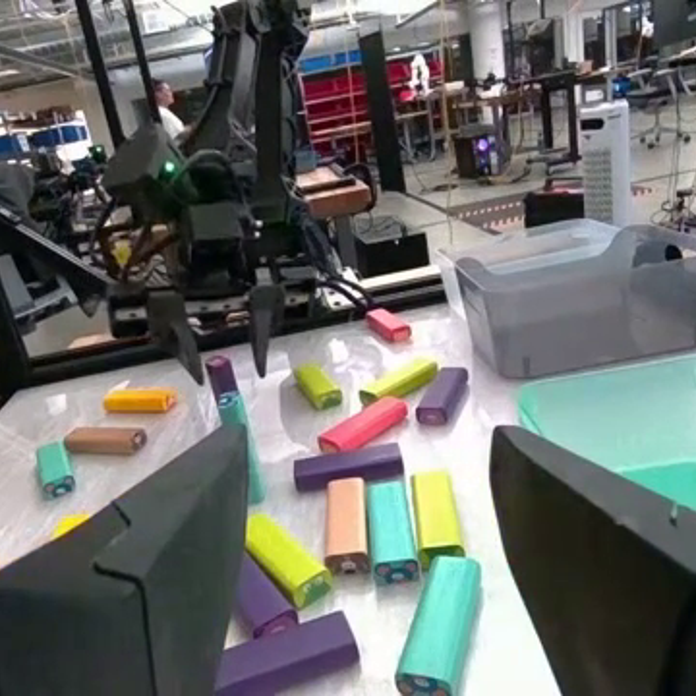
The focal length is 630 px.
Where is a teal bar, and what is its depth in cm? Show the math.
Location: (432, 658)
Edges: (413, 620), (471, 635)
Apparent span = sqrt((471 - 413)^2 + (635 - 620)^2) = 60 px
Real span: about 2.7 cm
Depth = focal length * real span / apparent span = 630 * 2.7 / 60 = 28.4 cm
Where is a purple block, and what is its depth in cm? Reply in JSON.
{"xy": [308, 650], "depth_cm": 29.1}
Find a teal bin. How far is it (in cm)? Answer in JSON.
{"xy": [681, 422], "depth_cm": 38.1}
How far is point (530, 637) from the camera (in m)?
0.293
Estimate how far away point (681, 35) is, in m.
3.789
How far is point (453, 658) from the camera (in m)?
0.274
